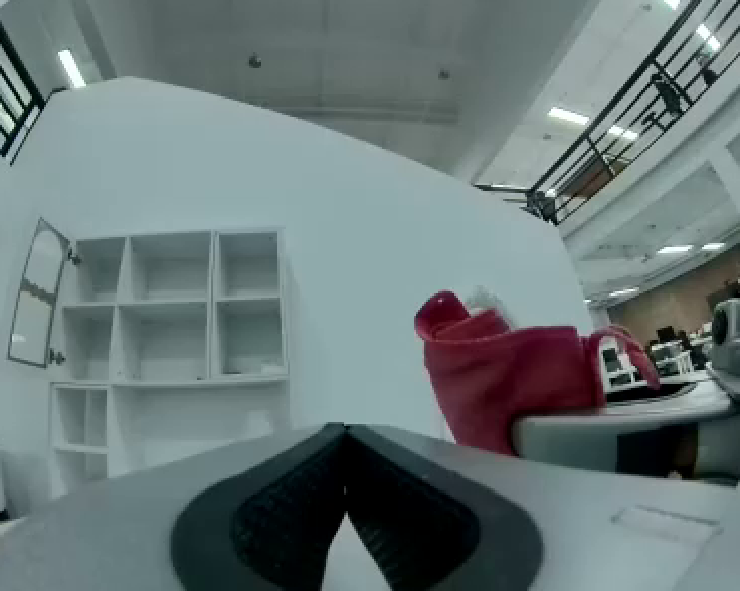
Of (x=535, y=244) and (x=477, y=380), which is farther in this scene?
(x=535, y=244)

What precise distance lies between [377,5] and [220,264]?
402.5 cm

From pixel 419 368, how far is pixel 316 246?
0.777 meters

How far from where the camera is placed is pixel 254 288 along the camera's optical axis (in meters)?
1.326

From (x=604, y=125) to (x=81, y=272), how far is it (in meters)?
5.033

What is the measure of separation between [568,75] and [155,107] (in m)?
5.709

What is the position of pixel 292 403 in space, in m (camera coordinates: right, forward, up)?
(-0.272, 1.032, -0.389)

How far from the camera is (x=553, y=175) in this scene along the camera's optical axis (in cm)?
405.6

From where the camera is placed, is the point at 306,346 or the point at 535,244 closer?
the point at 306,346

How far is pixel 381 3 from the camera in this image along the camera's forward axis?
9.488 ft

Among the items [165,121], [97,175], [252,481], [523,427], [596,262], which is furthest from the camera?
[596,262]

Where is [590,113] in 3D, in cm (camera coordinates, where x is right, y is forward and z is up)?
(422.2, 456.1, 333.7)

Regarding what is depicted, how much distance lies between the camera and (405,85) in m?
4.080

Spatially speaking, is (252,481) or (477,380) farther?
(477,380)

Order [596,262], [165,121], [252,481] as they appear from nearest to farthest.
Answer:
[252,481]
[165,121]
[596,262]

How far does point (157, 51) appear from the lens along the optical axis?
8.888ft

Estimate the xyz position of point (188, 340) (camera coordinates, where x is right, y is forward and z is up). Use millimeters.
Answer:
(-790, 1181, -206)

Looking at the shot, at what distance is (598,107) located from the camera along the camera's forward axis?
174.22 inches

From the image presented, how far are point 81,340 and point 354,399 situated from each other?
1241mm

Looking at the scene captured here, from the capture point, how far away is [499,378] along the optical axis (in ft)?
0.464

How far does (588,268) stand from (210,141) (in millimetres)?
5181

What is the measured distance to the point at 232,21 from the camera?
8.881 ft

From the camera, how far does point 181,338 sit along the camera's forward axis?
117.7cm
